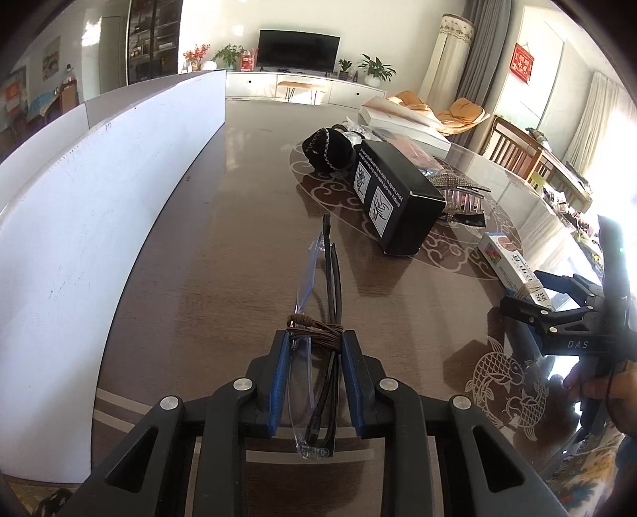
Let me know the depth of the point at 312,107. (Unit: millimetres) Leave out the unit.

480

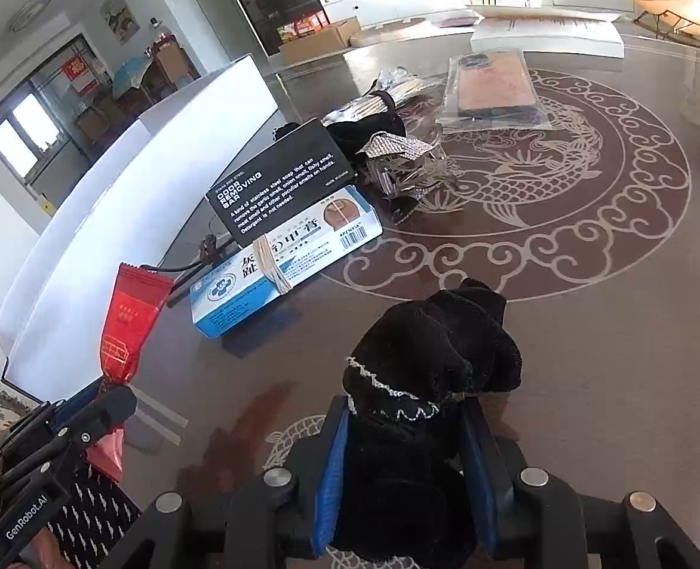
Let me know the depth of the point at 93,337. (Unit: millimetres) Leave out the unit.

295

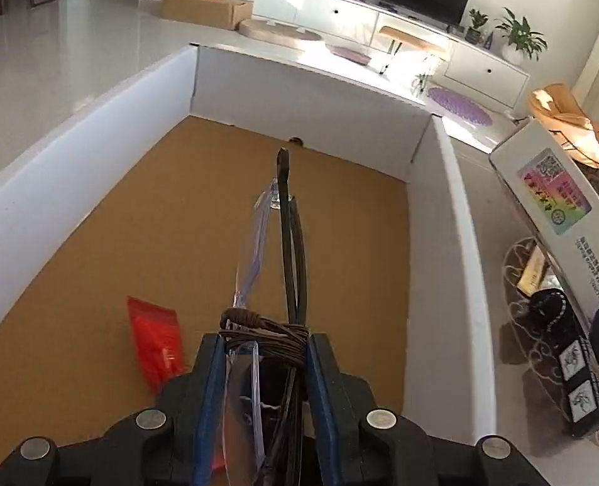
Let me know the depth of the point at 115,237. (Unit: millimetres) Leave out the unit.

313

